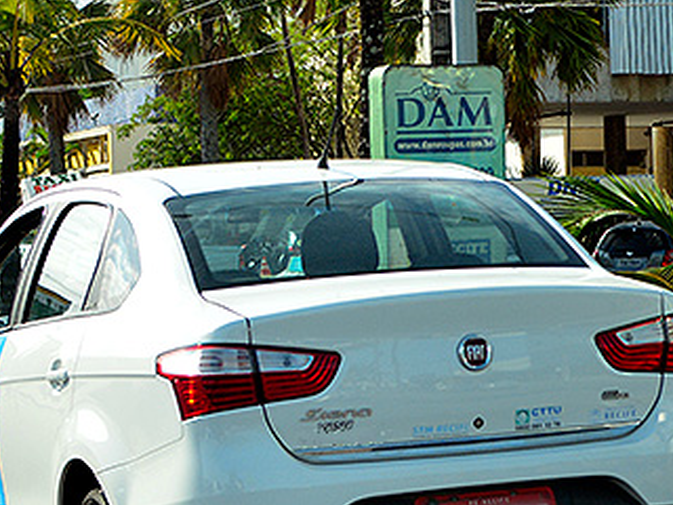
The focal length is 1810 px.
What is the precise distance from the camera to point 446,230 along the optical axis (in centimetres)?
591

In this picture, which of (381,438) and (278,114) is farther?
(278,114)

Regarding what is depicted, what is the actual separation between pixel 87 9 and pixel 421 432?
136ft

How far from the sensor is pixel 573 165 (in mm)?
51261

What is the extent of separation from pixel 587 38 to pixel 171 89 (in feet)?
53.5

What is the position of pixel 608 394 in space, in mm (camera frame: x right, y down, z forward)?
(804, 419, 5361)

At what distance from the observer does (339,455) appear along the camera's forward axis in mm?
5045

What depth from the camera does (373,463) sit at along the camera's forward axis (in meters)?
5.06

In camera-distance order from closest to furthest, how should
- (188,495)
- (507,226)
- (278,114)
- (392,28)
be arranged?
(188,495)
(507,226)
(392,28)
(278,114)

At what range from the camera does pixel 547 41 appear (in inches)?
1199

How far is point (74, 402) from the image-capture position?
223 inches

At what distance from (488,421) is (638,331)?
59 centimetres

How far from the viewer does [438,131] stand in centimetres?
1210

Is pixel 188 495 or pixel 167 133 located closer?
pixel 188 495

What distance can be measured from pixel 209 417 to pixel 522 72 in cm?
2593

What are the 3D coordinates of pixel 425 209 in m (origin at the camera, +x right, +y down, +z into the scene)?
(0.30, -0.14, 6.01)

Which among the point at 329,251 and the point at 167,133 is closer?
the point at 329,251

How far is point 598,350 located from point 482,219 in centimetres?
78

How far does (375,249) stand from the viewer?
569 cm

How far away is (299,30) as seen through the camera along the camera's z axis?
4767 cm

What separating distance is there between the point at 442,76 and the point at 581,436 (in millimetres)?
7022

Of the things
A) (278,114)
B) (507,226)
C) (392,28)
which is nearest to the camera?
(507,226)

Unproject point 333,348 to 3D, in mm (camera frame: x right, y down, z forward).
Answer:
(-9, 267, 5058)
